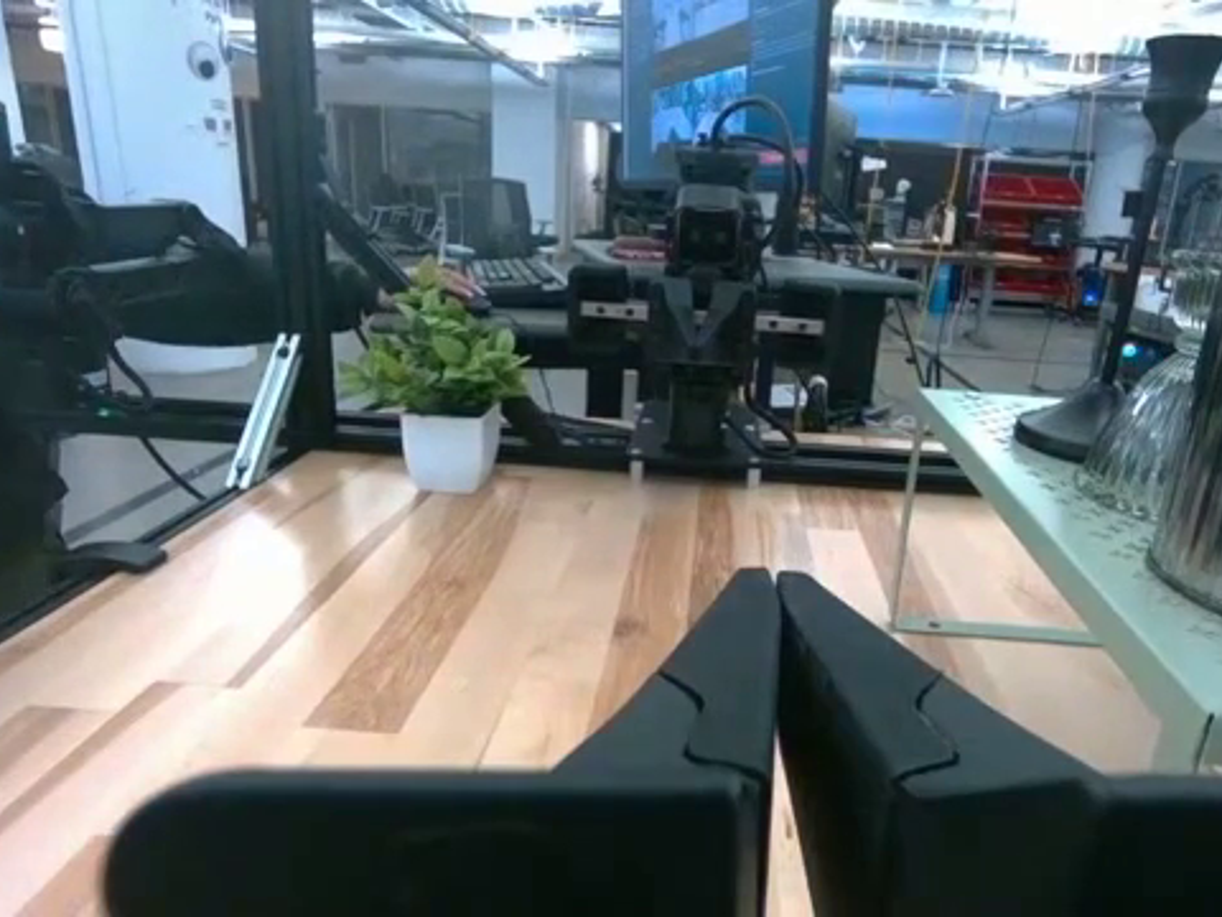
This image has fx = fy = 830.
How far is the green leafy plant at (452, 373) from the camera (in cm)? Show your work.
Real size: about 9.6 cm
Edges: (394, 329), (493, 405)
Size in the image = sqrt((493 - 394)^2 + (405 - 329)^2) = 125 px
Depth = focal length * real size / size in the image = 830 * 9.6 / 125 = 63.7 cm
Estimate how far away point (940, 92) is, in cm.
411.6
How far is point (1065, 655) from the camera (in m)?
0.50
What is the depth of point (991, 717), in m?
0.07
